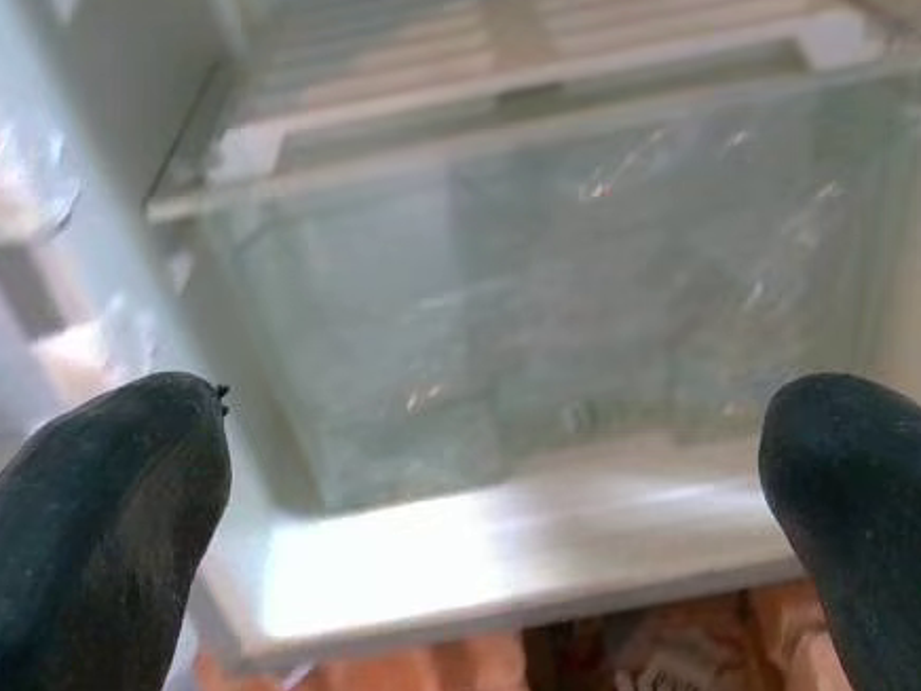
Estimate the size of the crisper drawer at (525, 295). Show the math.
True span ~ 34.1 cm
Endpoints: (259, 346), (899, 225)
Span in the image = sqrt((899 - 259)**2 + (346 - 225)**2) = 651 px
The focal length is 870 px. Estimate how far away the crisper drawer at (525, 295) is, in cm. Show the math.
Depth = focal length * true span / span in the image = 870 * 34.1 / 651 = 45.6 cm
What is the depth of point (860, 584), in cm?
8.2
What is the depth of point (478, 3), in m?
0.50
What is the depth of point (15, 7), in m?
0.33
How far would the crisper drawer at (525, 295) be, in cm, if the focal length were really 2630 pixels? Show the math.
Depth = focal length * true span / span in the image = 2630 * 34.1 / 651 = 137.8 cm
